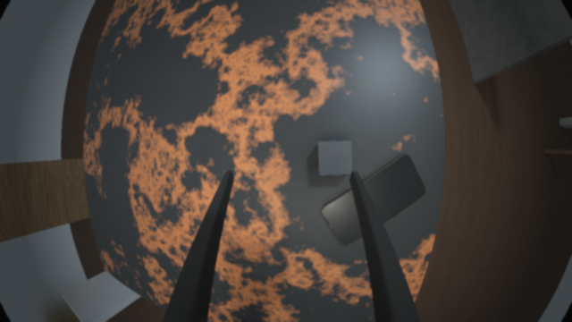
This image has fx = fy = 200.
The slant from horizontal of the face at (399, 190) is 0 deg.
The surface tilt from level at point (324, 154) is 0 deg.
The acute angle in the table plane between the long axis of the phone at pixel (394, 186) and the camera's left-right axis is 33 deg.
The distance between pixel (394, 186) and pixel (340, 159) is 0.093 metres.
